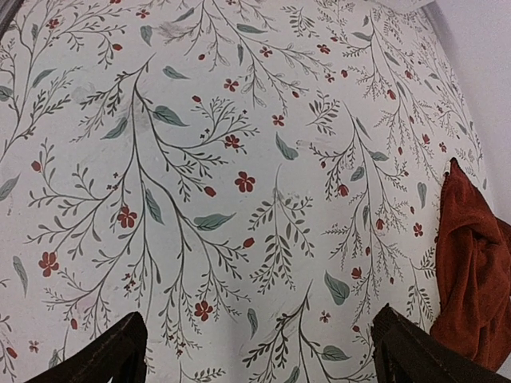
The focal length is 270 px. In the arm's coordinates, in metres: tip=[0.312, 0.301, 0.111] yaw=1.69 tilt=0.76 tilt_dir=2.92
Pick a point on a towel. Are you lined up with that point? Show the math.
Towel: pixel (473, 325)
Going straight down, the gripper lands at: (217, 296)
Error right in the image ≈ 0.268 m
Error up in the image ≈ -0.069 m
Image right, in the arm's axes = (cos(yaw), sin(yaw)) = (cos(1.69), sin(1.69)) = (-0.119, 0.993)
Image up, in the arm's axes = (-sin(yaw), cos(yaw)) = (-0.993, -0.119)
Move = error right * image right + error up * image up = 0.268 * (-0.119, 0.993) + (-0.069) * (-0.993, -0.119) = (0.037, 0.274) m
Target = tip + move = (0.312, 0.301) + (0.037, 0.274) = (0.349, 0.575) m
Distance to move = sqrt(0.037^2 + 0.274^2) = 0.276 m
Lined up (within 0.02 m)? 0.276 >= 0.02, so no
